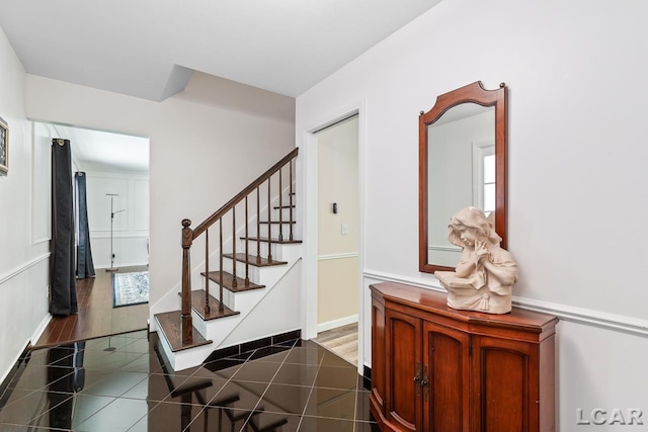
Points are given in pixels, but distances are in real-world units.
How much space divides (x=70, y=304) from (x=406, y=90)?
4416 mm

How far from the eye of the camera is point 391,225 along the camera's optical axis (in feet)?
6.91

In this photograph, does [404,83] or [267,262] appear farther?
[267,262]

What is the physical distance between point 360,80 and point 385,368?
2015 mm

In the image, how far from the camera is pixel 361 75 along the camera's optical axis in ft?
7.82

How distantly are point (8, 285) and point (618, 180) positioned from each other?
365 cm

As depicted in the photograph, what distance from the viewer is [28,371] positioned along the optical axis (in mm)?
2373

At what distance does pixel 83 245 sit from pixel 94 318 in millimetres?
3113

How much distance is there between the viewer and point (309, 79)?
2.83 meters

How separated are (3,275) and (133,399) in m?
1.24

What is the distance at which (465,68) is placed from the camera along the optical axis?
1685 mm

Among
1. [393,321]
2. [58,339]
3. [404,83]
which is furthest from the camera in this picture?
[58,339]

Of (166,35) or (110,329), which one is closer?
(166,35)

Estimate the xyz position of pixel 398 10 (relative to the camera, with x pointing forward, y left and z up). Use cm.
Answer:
(188, -45, 125)

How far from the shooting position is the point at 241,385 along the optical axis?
2199mm

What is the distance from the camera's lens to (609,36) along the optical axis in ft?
3.96

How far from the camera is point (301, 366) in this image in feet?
8.23

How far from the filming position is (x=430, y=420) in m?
1.45

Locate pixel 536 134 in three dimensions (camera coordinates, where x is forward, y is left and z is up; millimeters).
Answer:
(1399, -958, 370)

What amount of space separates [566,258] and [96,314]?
465 centimetres

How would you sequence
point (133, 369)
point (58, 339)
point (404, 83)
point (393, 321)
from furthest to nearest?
1. point (58, 339)
2. point (133, 369)
3. point (404, 83)
4. point (393, 321)

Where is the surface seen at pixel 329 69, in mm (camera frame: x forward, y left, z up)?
(2625, -47, 1243)

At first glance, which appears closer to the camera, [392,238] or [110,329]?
[392,238]
